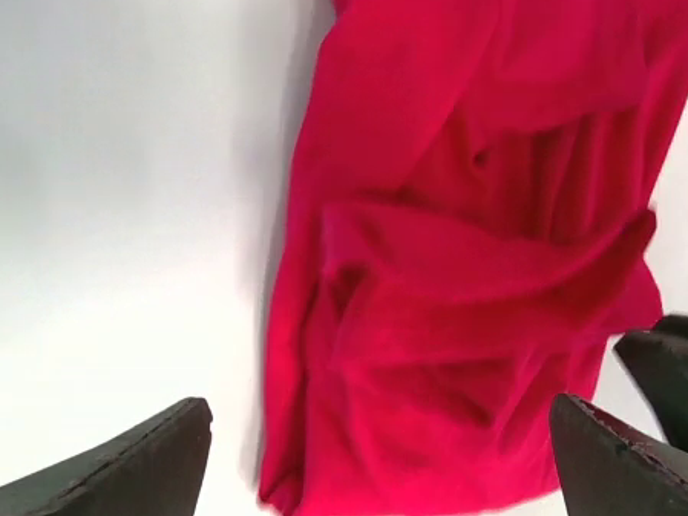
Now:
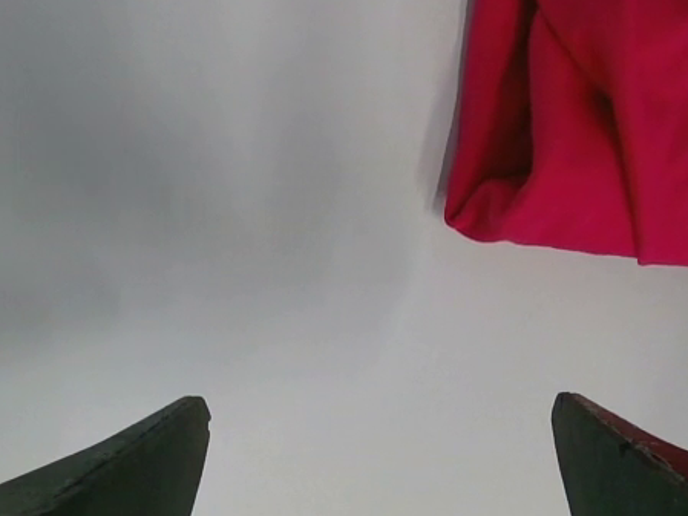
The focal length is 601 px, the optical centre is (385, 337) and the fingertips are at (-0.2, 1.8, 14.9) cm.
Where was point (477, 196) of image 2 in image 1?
[279, 489]
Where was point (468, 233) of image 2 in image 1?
[277, 511]
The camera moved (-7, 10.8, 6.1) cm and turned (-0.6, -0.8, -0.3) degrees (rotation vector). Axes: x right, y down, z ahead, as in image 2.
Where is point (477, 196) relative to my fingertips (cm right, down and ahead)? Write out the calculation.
Same point in image 1: (279, 489)
Lens distortion: small
Corrected for the turn = (279, 489) rotated by (0.6, 0.8, 0.3) degrees = (287, 481)
Disparity in y = 481 - 196 = 285 px
Pixels from centre = 481 - 337 = 144 px
Depth = (focal length * move down - pixels from centre * move ahead) / disparity = (601 * 10.8 - 144 * 6.1) / 285 = (6490.8 - 878.4) / 285 = 5612.4 / 285 = 19.7 cm
Right of the camera = (x - centre x) * depth / focal length = (477 - 385) * 19.7 / 601 = 3.0 cm
Down from the camera = (y - centre y) * depth / focal length = (196 - 337) * 19.7 / 601 = -4.6 cm
From the fingertips = (right, down, depth) - fingertips = (3.0, -4.6, 19.7) - (-0.2, 1.8, 14.9) = (3.2, -6.4, 4.8) cm
Between the fingers? no
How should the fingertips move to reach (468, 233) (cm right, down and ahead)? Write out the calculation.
Same point in image 1: (277, 511)
Lens distortion: small
Corrected for the turn = (277, 511) rotated by (0.6, 0.8, 0.3) degrees = (285, 503)
Disparity in y = 503 - 233 = 270 px
Pixels from centre = 503 - 337 = 166 px
Depth = (focal length * move down - pixels from centre * move ahead) / disparity = (601 * 10.8 - 166 * 6.1) / 270 = (6490.8 - 1012.6) / 270 = 5478.2 / 270 = 20.3 cm
Right of the camera = (x - centre x) * depth / focal length = (468 - 385) * 20.3 / 601 = 2.8 cm
Down from the camera = (y - centre y) * depth / focal length = (233 - 337) * 20.3 / 601 = -3.5 cm
From the fingertips = (right, down, depth) - fingertips = (2.8, -3.5, 20.3) - (-0.2, 1.8, 14.9) = (3.0, -5.3, 5.4) cm
Between the fingers? no
